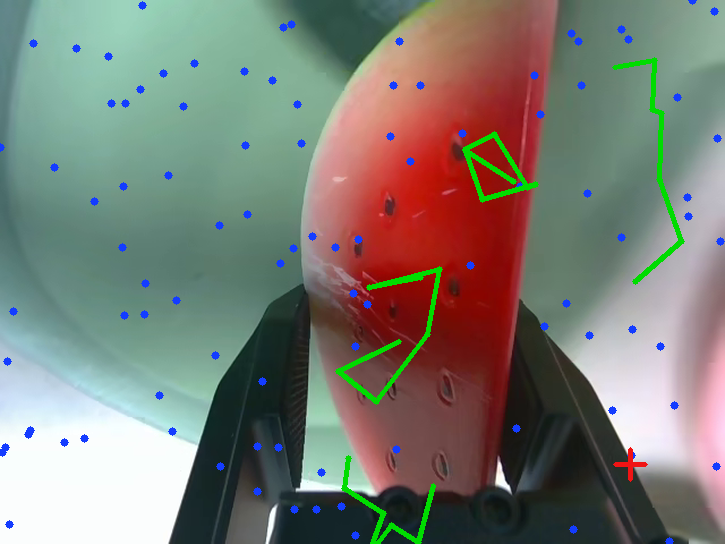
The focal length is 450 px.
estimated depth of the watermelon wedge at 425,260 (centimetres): 9.0
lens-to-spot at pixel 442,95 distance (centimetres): 8.0
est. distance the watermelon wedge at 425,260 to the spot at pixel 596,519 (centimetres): 5.0
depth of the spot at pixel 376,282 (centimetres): 10.6
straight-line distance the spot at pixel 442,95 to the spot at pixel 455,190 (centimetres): 1.7
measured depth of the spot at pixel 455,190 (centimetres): 8.0
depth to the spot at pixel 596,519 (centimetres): 6.0
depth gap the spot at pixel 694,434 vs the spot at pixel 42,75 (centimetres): 4.3
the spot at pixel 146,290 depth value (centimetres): 16.0
